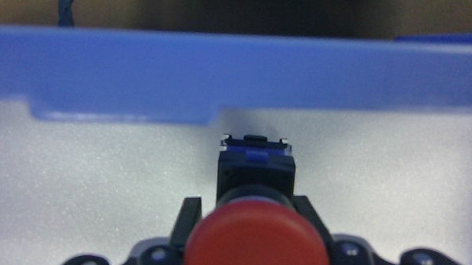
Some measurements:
The gap between the jaw tips and the red button seen at x=257, y=244 is about 5 cm.
